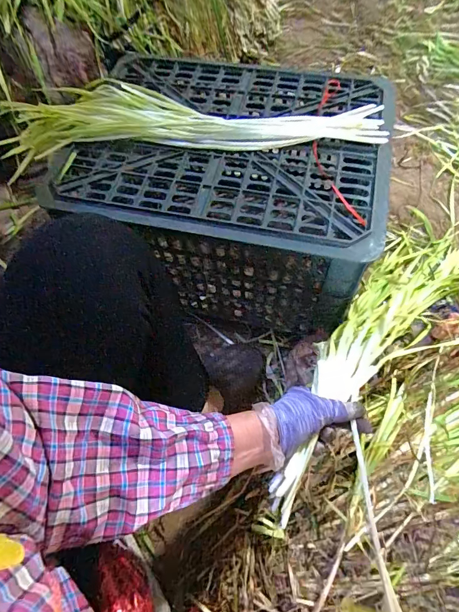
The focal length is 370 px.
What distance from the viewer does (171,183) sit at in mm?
531

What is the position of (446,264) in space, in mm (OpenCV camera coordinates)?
(462, -88, 782)

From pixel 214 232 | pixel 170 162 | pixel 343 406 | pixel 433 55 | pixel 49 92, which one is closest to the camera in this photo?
pixel 343 406

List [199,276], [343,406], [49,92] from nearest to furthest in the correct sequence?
[343,406] → [199,276] → [49,92]

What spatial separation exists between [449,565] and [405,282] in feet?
1.608

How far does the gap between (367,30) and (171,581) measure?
162.5 centimetres

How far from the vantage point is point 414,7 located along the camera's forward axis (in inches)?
50.82

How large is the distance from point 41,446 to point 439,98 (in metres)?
1.267

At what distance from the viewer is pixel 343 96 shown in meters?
0.606

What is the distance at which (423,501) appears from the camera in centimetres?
56.2

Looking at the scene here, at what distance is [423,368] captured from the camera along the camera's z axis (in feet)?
2.138

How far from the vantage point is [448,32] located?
117.7cm

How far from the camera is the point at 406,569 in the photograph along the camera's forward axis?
54.5 cm

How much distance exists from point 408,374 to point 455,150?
25.80 inches

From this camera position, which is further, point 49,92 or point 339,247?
point 49,92

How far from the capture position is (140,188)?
52.8 centimetres

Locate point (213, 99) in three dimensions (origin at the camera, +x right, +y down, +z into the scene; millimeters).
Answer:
(-27, -353, 629)

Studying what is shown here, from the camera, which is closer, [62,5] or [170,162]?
[170,162]

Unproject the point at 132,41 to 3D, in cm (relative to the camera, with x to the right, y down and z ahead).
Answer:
(-19.5, -53.1, 74.0)

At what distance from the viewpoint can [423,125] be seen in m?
0.997

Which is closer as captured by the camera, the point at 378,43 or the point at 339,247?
the point at 339,247

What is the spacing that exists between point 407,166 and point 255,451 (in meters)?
0.863

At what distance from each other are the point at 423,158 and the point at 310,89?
47.9 cm
